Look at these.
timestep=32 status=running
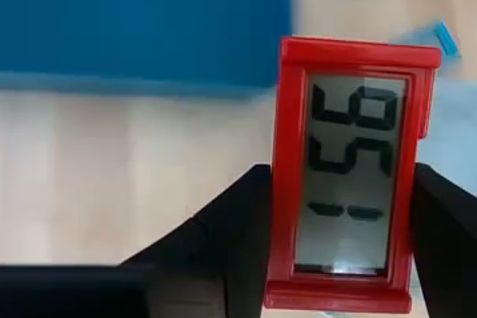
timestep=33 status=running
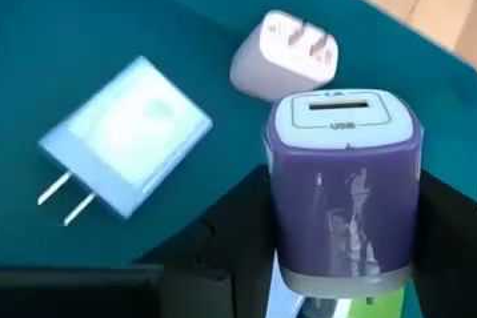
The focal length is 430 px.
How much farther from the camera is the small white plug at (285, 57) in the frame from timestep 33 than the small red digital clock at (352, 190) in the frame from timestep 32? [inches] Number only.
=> 4.2
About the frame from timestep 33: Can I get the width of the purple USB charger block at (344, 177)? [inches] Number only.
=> 1.1
